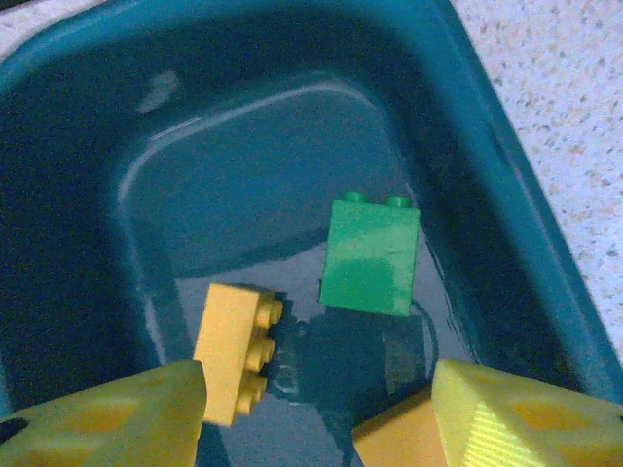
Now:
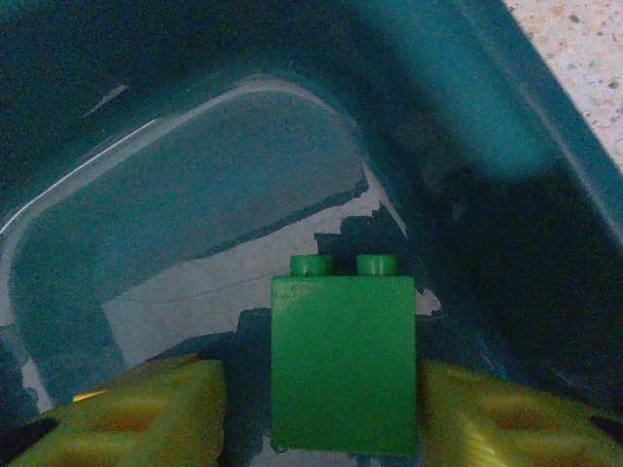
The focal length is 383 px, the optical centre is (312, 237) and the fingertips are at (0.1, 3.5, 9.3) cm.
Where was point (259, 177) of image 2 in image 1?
[318, 149]
